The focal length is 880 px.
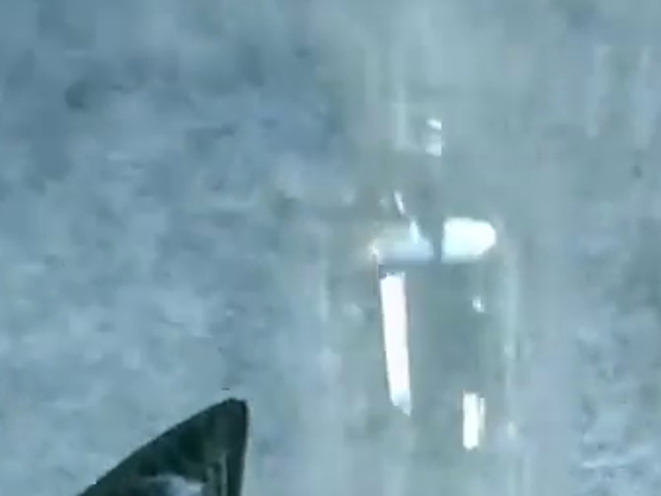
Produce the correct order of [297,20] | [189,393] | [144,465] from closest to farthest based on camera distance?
[144,465], [297,20], [189,393]

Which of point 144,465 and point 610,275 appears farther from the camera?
point 610,275

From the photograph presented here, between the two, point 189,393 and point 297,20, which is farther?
point 189,393

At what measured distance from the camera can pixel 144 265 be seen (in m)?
0.151

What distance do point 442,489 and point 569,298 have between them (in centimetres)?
4.3

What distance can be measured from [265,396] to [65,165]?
5.3 cm

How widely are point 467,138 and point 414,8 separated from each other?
2.2 cm

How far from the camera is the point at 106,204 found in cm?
14.7

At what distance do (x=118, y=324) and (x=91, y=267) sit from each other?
1.1cm

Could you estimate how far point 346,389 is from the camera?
0.157 meters

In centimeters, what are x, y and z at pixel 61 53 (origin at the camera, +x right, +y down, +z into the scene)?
(-4.2, -3.0, 13.9)

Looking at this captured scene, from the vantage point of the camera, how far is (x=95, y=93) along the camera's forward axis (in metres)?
0.141

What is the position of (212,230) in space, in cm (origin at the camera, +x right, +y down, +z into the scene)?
(-2.0, -0.3, 14.8)

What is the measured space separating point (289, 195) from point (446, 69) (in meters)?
0.032

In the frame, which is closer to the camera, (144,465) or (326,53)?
(144,465)

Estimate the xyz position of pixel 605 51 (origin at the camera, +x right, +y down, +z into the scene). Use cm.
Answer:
(4.3, -3.1, 13.9)

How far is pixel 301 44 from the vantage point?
0.139 metres

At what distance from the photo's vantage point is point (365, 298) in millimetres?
152

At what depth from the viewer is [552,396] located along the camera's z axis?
0.158 meters

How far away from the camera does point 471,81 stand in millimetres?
140

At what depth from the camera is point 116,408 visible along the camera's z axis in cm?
15.9

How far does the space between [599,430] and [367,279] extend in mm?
52

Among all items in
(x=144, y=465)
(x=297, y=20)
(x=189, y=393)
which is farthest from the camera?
(x=189, y=393)
